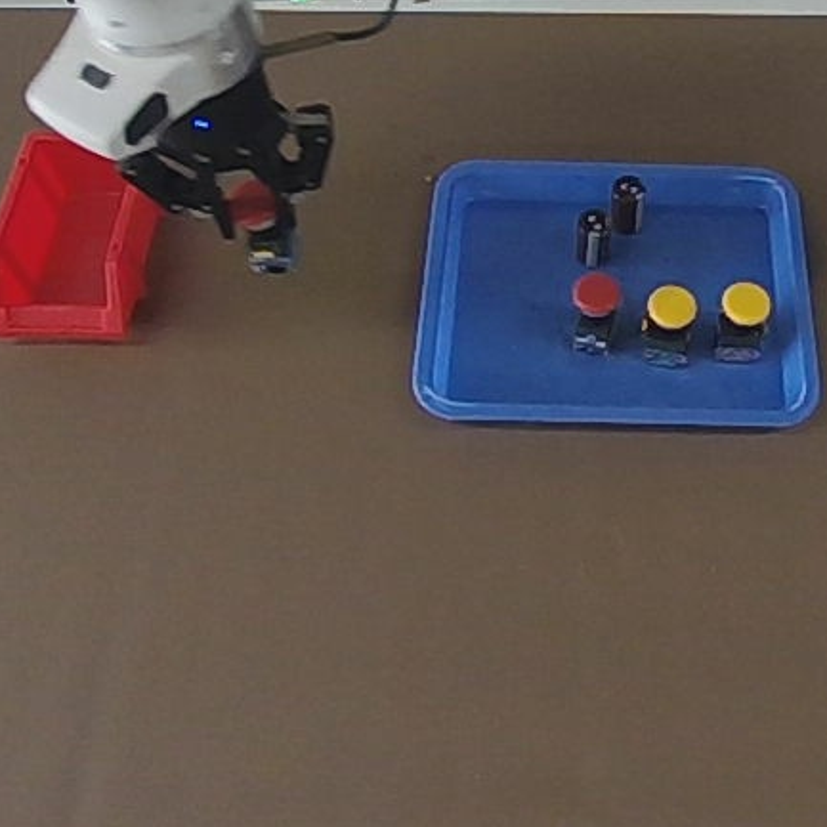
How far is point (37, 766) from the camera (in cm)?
80.8
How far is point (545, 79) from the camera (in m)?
1.190
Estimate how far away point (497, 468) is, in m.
0.942
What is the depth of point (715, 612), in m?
0.879
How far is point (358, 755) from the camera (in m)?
0.816
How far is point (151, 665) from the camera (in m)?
0.848
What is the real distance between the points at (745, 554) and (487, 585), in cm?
19.9
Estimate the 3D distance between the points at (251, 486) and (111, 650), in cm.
15.1
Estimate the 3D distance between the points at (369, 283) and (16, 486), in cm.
32.3
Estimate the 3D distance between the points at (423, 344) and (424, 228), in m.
0.128
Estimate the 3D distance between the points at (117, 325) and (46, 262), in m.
0.116
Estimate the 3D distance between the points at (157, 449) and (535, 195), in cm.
39.6
